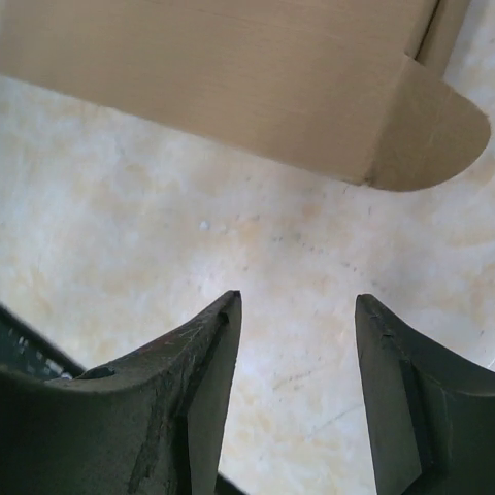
how far from the box at [311, 85] are the gripper tips right now
4.0 inches away.
